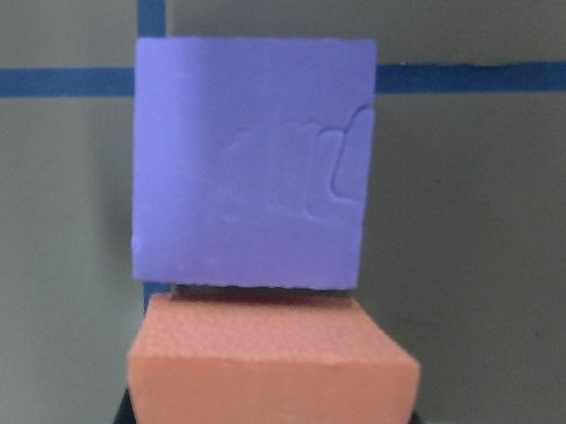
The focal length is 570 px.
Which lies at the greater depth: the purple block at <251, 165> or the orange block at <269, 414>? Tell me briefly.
It's the purple block.
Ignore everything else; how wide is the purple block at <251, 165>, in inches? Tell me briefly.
Something like 2.3 inches.
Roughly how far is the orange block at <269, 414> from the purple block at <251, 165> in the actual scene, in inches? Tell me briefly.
Estimated: 2.3 inches.
